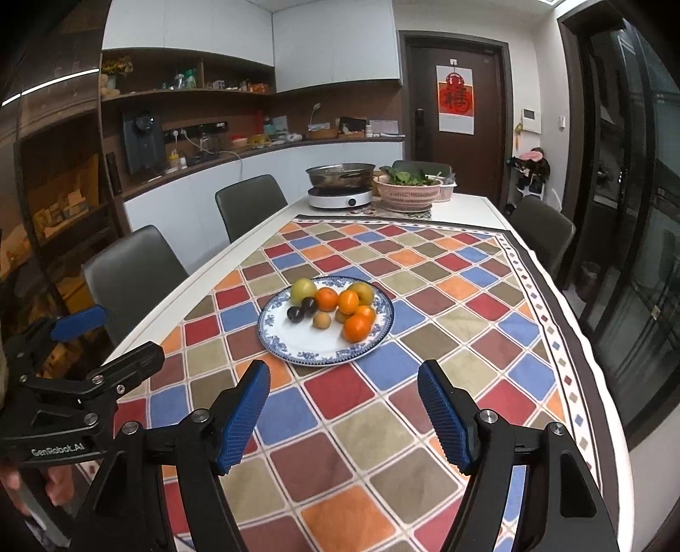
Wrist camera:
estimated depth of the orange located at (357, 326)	35.9 centimeters.
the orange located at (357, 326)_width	3.6 centimeters.
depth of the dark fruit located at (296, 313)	41.1 centimeters.
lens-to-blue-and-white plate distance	37.6 centimeters.
